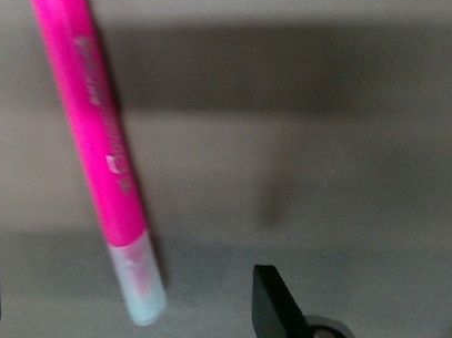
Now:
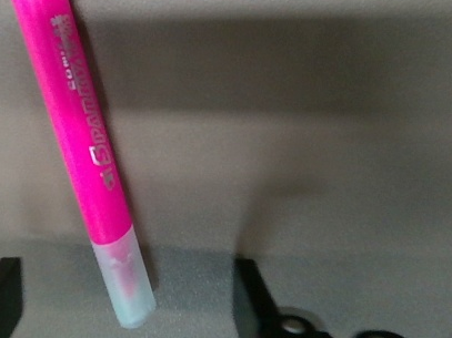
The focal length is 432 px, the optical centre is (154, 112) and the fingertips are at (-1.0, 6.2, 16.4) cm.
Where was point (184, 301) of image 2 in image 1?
[194, 300]
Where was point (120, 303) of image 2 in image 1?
[134, 301]
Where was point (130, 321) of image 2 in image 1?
[143, 319]
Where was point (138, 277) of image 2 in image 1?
[151, 277]
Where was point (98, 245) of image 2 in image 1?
[114, 247]
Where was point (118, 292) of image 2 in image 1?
[132, 291]
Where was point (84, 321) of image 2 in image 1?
[97, 319]
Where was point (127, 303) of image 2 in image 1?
[140, 301]
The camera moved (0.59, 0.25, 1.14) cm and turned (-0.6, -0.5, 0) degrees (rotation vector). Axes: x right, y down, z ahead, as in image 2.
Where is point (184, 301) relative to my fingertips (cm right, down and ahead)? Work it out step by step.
In image 1: (194, 300)
Lens distortion: small, but the parallax is too slight for a reliable depth
Estimated depth ≈ 16.1 cm
Right of the camera = (x − centre x) × depth / focal length = (184 − 154) × 16.1 / 432 = 1.1 cm
Down from the camera = (y − centre y) × depth / focal length = (301 − 112) × 16.1 / 432 = 7.0 cm
Offset = (right, down, depth) − fingertips = (1.1, 7.0, 16.1) − (-1.0, 6.2, 16.4) = (2.1, 0.8, -0.3) cm
Between the fingers? maybe
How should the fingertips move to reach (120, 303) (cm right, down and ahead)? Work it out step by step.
In image 1: (134, 301)
Lens distortion: small
Corrected for the turn = (134, 301) rotated by (0.6, 0.5, 0) degrees = (138, 296)
Disparity in x = 138 − 120 = 18 px
Pixels from centre = 138 − 154 = -16 px
Depth = (focal length × move right − pixels from centre × move ahead) / disparity = (432 × 0.59 − (-16) × 1.14) / 18 = (254.88 − (-18.24)) / 18 = 273.12 / 18 = 15.2 cm
Right of the camera = (x − centre x) × depth / focal length = (120 − 154) × 15.2 / 432 = -1.2 cm
Down from the camera = (y − centre y) × depth / focal length = (303 − 112) × 15.2 / 432 = 6.7 cm
Offset = (right, down, depth) − fingertips = (-1.2, 6.7, 15.2) − (-1.0, 6.2, 16.4) = (-0.2, 0.5, -1.2) cm
Between the fingers? yes
